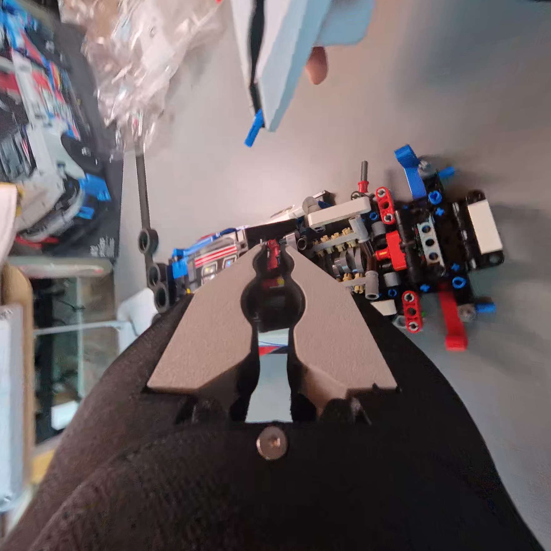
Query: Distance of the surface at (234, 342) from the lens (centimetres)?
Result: 8 centimetres
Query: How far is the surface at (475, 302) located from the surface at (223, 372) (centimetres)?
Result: 15 centimetres
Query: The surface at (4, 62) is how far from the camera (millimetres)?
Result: 346 millimetres
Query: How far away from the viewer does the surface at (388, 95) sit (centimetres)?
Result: 17 centimetres
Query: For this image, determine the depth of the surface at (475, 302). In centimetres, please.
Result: 14 centimetres
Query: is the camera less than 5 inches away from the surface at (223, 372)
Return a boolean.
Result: true
